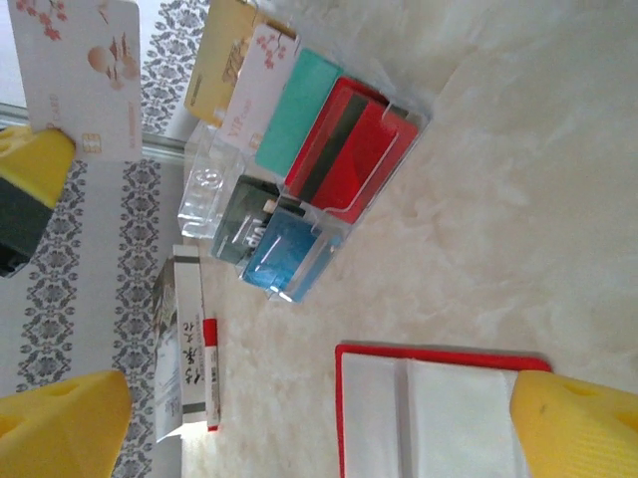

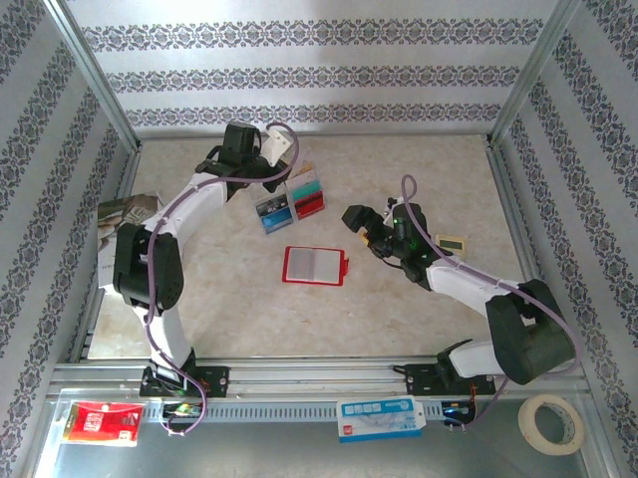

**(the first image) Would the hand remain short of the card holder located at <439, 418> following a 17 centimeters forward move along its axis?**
No

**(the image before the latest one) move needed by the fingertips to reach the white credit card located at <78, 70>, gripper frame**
That's 12.6 centimeters to the left, 6.6 centimeters up and 15.3 centimeters forward.

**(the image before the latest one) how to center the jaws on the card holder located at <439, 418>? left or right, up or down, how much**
6.4 centimeters to the right and 10.4 centimeters down, roughly.

